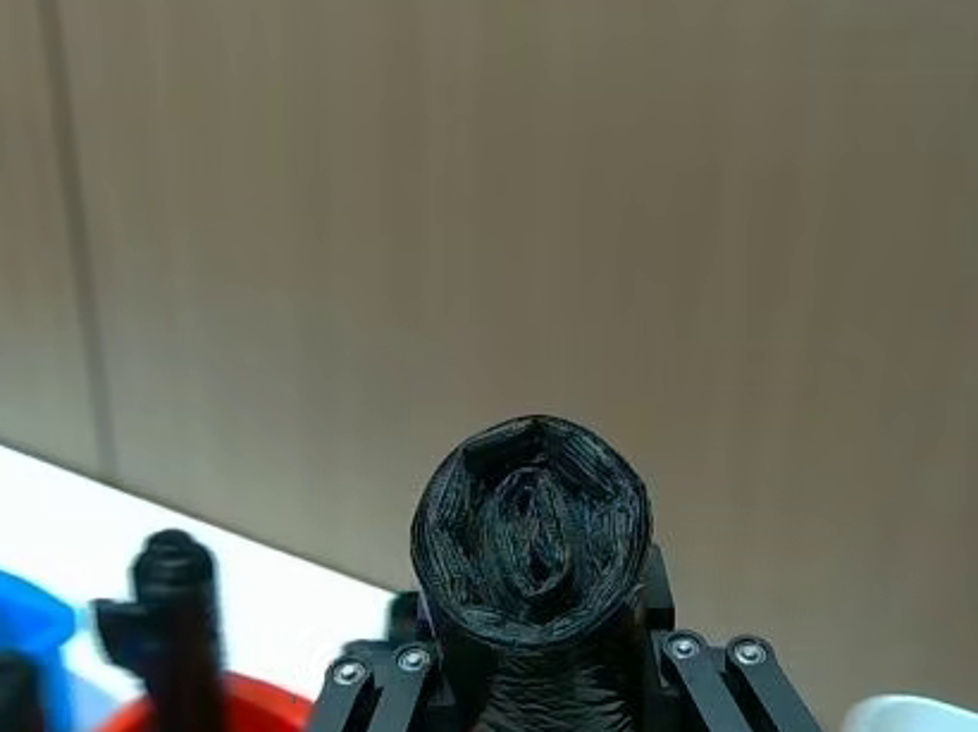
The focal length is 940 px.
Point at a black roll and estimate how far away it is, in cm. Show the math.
Pixel: (533, 520)
Edges: (426, 598), (641, 587)
Apparent size = √((641 - 426)² + (598 - 587)²) = 215 px
Actual size ≈ 3.0 cm
Depth = focal length · actual size / apparent size = 940 · 3.0 / 215 = 13.1 cm
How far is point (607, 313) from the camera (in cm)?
49.1
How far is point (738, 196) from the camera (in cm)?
44.1
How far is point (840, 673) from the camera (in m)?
0.495
